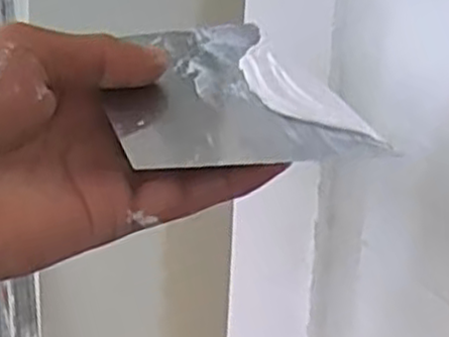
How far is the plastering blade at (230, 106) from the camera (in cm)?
28.8
